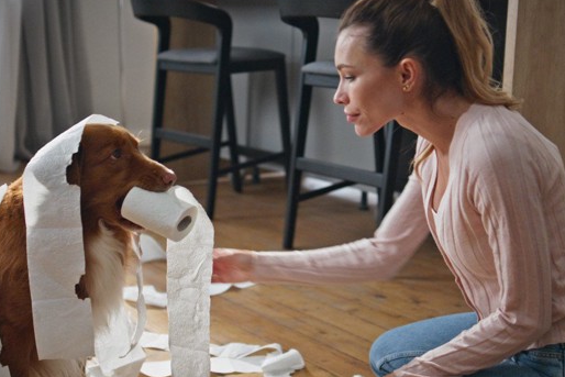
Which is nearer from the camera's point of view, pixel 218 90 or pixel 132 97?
pixel 218 90

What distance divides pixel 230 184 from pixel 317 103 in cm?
63

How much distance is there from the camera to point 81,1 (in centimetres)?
489

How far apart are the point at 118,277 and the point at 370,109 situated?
0.59 meters

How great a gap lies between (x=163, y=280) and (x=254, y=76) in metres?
1.79

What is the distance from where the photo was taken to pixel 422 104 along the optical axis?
1334mm

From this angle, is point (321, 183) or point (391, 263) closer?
point (391, 263)

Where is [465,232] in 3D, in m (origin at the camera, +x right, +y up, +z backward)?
(0.28, -0.07, -1.30)

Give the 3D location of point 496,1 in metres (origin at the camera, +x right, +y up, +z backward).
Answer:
(0.75, 0.66, -3.05)

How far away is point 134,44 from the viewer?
17.3 feet

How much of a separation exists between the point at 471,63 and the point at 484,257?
0.97 feet

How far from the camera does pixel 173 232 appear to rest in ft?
4.74

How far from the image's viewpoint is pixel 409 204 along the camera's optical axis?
1559 millimetres

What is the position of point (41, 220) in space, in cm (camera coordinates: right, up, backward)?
(-40, -5, -145)

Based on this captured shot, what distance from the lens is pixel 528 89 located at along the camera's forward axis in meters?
2.41

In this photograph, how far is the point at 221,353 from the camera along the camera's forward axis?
204 centimetres

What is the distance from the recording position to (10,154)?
4442mm

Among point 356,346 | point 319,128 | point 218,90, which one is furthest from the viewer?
point 319,128

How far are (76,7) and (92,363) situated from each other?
3211 mm

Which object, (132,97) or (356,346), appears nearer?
(356,346)

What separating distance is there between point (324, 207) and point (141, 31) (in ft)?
7.10

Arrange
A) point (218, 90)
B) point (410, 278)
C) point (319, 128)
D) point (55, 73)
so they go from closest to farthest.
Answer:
point (410, 278) < point (218, 90) < point (319, 128) < point (55, 73)

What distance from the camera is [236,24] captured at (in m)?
4.21
